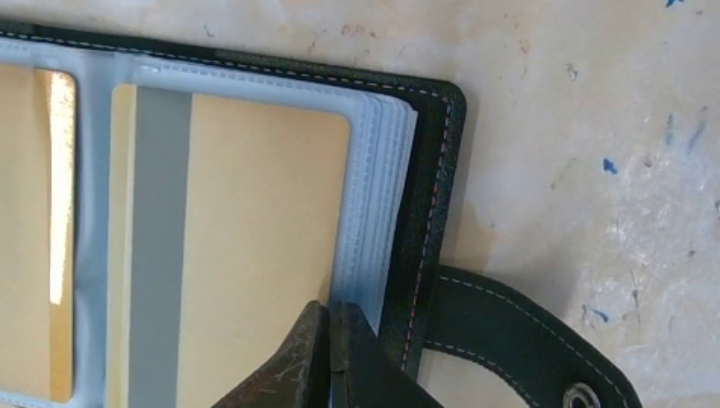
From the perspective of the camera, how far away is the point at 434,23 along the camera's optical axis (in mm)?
143

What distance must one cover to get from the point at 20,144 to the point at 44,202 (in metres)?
0.015

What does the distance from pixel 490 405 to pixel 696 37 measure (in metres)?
0.095

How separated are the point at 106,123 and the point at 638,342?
0.132m

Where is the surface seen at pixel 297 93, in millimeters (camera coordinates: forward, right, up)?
(142, -13, 24)

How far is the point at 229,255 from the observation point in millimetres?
152

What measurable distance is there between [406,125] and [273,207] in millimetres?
35

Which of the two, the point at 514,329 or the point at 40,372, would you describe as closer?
the point at 514,329

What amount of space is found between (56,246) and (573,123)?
12.4 cm

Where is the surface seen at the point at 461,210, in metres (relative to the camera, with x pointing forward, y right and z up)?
(0.151, 0.023, -0.001)

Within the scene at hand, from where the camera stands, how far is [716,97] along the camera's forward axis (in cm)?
13.6

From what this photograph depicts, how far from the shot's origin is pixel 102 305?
0.161m

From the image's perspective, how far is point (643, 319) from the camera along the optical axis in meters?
0.149

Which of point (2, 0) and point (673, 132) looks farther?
point (2, 0)

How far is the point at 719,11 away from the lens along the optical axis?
132 mm

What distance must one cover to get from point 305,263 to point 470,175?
0.043 m

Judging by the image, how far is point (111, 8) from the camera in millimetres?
156

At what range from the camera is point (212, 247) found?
15.2 centimetres

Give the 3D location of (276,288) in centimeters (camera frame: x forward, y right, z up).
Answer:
(15.3, -2.0, -2.0)

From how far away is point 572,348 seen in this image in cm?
13.8
